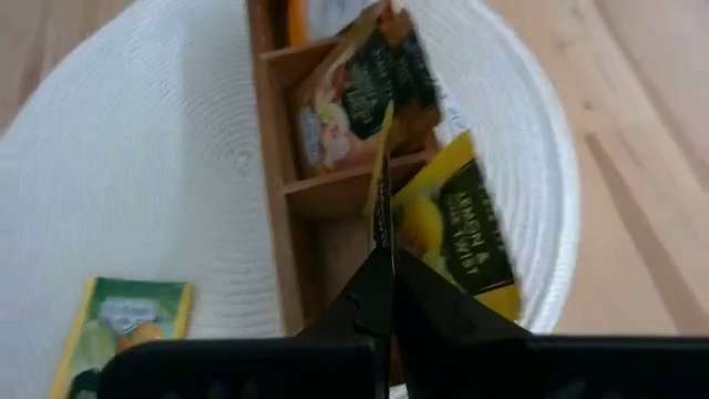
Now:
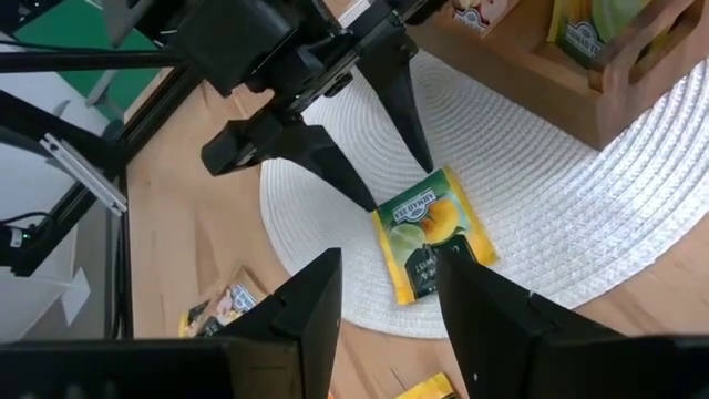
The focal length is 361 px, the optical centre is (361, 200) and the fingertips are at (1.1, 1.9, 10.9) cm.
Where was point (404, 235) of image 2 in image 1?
[94, 341]
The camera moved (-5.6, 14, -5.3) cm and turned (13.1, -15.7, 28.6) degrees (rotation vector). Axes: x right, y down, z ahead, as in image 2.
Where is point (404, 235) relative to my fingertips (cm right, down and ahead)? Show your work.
In image 1: (94, 341)
Lens distortion: small
With the camera's turn undone = (94, 341) rotated by (-13.1, 15.7, -28.6) degrees = (309, 514)
Shift in y = 514 - 235 = 279 px
Pixels from centre = 514 - 200 = 314 px
Depth = (focal length * move down - pixels from centre * move ahead) / shift = (361 * 14 - 314 * (-5.3)) / 279 = (5054 - (-1664.2)) / 279 = 6718.2 / 279 = 24.1 cm
Right of the camera = (x - centre x) * depth / focal length = (404 - 361) * 24.1 / 361 = 2.9 cm
Down from the camera = (y - centre y) * depth / focal length = (235 - 200) * 24.1 / 361 = 2.3 cm
Offset = (right, down, depth) - fingertips = (2.9, 2.3, 24.1) - (1.1, 1.9, 10.9) = (1.8, 0.4, 13.2) cm
Would closing now pinch that exact spot? no
